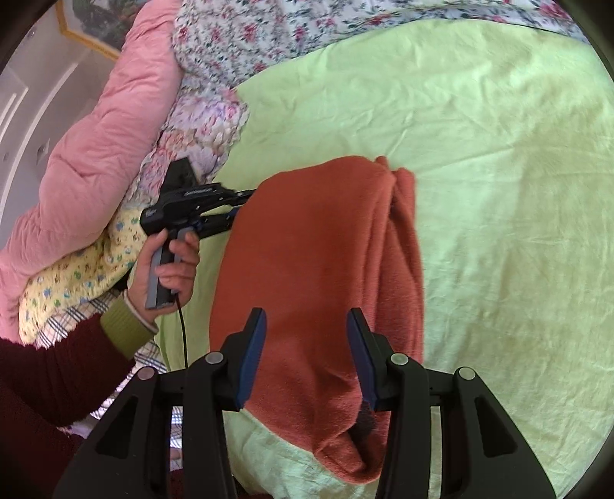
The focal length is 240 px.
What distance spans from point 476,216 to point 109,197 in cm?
76.0

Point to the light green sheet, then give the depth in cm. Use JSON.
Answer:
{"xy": [499, 192], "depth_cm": 15.3}

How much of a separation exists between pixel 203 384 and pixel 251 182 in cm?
39.8

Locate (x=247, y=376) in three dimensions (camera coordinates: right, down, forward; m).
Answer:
(-0.021, 0.045, 0.076)

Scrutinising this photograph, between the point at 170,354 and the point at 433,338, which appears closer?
the point at 433,338

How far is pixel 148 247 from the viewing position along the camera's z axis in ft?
0.876

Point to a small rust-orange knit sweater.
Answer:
(319, 269)

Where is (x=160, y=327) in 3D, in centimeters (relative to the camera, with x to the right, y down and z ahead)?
(-35.3, 18.1, 48.2)

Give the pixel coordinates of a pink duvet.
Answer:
(96,146)

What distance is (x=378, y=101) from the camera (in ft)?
0.871

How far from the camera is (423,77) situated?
20.8cm

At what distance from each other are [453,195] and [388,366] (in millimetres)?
180

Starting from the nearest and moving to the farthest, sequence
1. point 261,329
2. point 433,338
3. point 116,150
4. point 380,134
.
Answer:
point 261,329 → point 433,338 → point 380,134 → point 116,150

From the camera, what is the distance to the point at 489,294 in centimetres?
13.9

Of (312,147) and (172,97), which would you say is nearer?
(312,147)

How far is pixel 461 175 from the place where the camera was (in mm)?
181

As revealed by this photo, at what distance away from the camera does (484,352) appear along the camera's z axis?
124mm

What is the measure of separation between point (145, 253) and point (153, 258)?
0.047 feet

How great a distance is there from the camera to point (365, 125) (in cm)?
28.0

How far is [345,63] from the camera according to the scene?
11.29 inches
